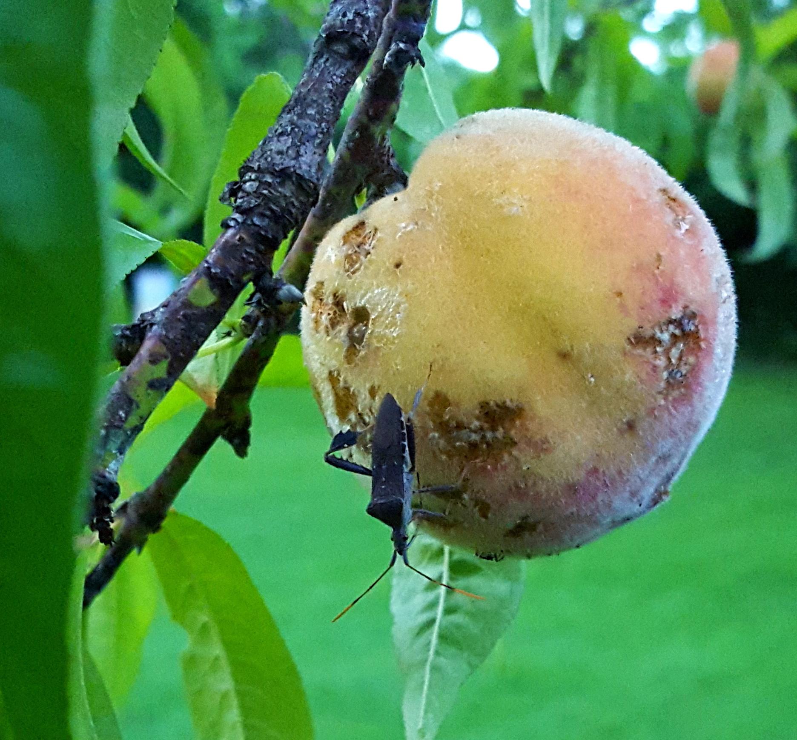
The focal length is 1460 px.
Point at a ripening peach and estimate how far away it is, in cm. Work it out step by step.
Pixel: (528, 330)
Opposite edges: (451, 129), (607, 530)
Size in pixels = sqrt((607 - 451)^2 + (530 - 129)^2) = 430 px
Real size ≈ 4.6 cm
Distance from the camera = focal length * real size / size in pixels = 1460 * 4.6 / 430 = 15.6 cm
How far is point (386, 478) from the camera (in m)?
0.164
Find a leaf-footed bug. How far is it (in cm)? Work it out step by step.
Pixel: (391, 482)
Opposite edges: (385, 394), (411, 570)
Size in pixels = sqrt((411 - 385)^2 + (570 - 394)^2) = 178 px
Real size ≈ 2.0 cm
Distance from the camera = focal length * real size / size in pixels = 1460 * 2.0 / 178 = 16.4 cm
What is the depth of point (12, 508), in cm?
9.7
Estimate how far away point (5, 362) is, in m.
0.097
